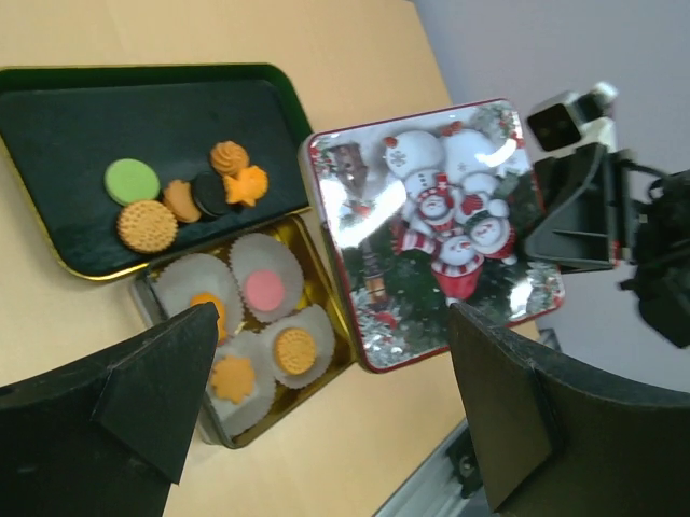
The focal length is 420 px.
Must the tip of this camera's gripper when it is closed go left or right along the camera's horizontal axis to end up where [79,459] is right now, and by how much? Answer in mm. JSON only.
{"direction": "left", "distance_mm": 43}

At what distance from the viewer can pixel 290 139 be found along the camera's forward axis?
0.526 metres

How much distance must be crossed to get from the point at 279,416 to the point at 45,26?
0.407 metres

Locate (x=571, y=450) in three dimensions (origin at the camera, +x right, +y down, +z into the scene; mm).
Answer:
(37, 31, 69)

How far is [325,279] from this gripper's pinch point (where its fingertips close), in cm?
30.7

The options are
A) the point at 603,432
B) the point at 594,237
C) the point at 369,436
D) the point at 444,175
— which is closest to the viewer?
the point at 603,432

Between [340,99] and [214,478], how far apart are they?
1.638ft

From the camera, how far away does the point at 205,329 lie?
14.0 centimetres

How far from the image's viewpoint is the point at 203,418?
0.355m

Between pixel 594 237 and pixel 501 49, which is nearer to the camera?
pixel 594 237

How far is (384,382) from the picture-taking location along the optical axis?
1.761ft

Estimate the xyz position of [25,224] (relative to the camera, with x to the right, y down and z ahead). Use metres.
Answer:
(-0.252, -0.031, 0.326)

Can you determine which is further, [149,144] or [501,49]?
[501,49]

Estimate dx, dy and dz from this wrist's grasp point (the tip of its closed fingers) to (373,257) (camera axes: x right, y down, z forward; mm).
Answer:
(23, -21, 131)

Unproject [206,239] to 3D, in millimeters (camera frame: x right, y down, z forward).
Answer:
(-142, -25, 421)

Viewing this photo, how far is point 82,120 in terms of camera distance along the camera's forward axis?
1.212 feet

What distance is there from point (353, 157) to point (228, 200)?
0.190 metres

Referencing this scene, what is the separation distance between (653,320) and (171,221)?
0.452 meters

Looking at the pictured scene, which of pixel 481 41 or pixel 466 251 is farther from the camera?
pixel 481 41

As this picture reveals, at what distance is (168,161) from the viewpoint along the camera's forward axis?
413 millimetres

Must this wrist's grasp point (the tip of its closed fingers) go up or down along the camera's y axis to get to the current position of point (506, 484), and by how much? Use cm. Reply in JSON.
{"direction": "down", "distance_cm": 3.5}

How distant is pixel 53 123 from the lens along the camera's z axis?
0.354 m

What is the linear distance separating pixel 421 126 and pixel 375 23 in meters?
0.524

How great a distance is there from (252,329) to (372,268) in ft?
0.601

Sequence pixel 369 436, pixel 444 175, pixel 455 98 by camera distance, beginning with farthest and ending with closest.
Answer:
pixel 455 98 → pixel 369 436 → pixel 444 175

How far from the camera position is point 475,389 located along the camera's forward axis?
120 mm

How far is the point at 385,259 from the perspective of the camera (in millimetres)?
283
